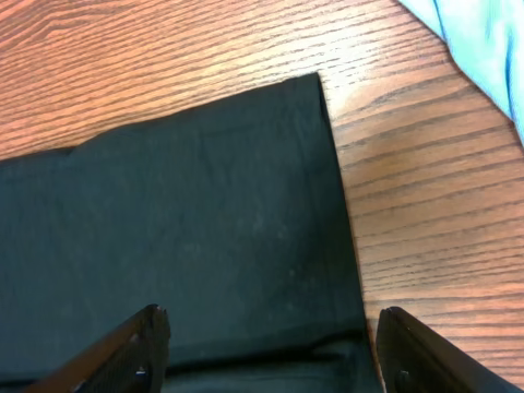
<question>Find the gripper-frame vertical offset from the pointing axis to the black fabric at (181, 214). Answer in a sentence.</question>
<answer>Go 3.4 cm down.</answer>
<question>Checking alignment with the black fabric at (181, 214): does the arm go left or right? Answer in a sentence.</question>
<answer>Pretty sure it's left.</answer>
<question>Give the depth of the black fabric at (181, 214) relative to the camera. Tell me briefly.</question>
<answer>Roughly 22.6 cm.</answer>
